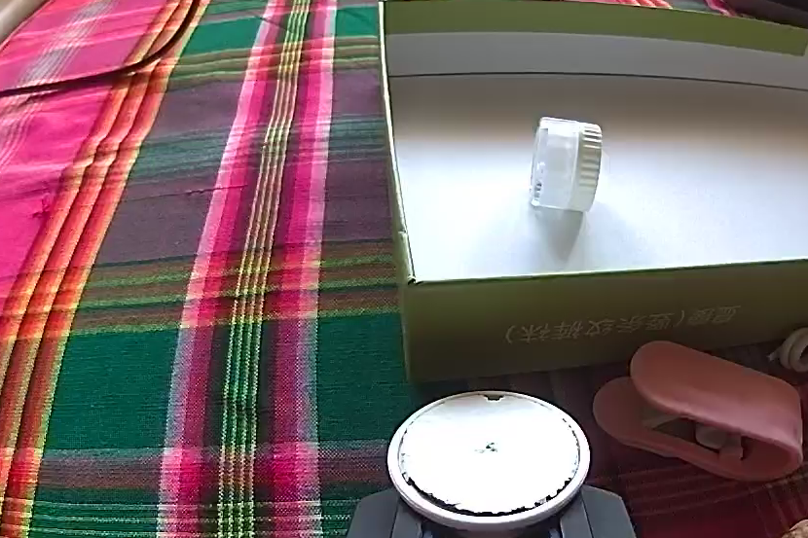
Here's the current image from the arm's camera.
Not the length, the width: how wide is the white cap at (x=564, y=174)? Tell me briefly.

Close to 1.9 cm.

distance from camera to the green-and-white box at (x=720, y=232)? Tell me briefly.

Roughly 18.6 cm.

